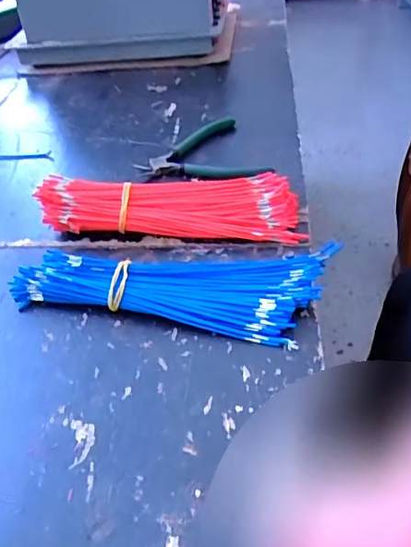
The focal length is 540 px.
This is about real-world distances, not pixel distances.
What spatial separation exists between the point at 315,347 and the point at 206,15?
0.66 metres

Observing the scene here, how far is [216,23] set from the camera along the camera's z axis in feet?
2.76

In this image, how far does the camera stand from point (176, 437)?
1.200ft

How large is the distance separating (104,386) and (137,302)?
74 mm

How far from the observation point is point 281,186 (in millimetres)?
512

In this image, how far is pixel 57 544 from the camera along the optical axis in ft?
1.06

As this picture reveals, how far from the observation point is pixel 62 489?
0.35 m

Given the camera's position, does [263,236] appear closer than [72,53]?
Yes

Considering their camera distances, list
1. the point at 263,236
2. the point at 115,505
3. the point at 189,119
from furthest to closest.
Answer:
the point at 189,119, the point at 263,236, the point at 115,505

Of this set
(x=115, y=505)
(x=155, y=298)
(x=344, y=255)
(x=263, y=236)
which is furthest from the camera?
(x=344, y=255)

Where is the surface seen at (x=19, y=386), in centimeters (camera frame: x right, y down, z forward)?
(-13.8, 8.4, 40.8)

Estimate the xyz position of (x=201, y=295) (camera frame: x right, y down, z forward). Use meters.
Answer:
(-0.003, 0.018, 0.440)

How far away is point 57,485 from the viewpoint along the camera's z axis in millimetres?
350

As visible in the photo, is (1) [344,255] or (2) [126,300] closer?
(2) [126,300]

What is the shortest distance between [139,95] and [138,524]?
2.003 feet

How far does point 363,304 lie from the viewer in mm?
1182

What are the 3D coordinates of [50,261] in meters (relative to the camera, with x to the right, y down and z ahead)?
(-0.138, -0.011, 0.482)

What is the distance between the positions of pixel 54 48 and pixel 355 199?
2.970 feet

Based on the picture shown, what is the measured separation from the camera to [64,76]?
2.823 feet

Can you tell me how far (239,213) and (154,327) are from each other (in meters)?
0.14

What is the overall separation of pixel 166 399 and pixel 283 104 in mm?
444

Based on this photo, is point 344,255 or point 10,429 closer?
point 10,429

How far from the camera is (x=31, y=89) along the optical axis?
839 millimetres
